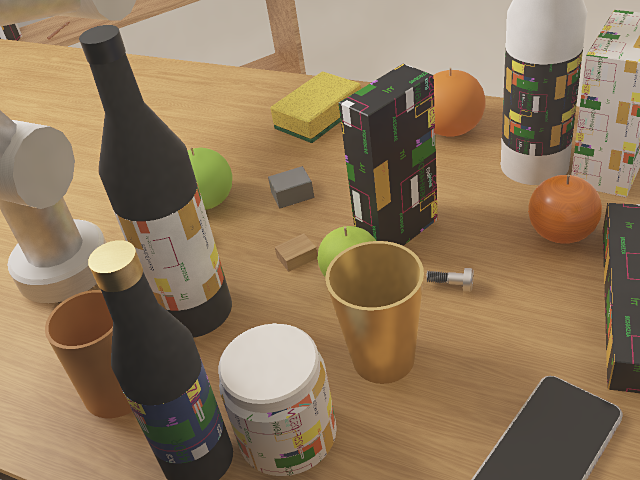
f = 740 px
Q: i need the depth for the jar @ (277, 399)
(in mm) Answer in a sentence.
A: The jar @ (277, 399) sits about 533 mm away.
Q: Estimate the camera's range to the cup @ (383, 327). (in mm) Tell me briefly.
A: Close to 589 mm.
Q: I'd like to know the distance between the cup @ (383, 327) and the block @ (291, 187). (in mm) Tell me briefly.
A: roughly 294 mm
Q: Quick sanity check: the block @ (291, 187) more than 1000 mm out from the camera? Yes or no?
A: no
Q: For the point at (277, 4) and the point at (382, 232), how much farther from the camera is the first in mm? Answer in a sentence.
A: Depth difference is 1256 mm.
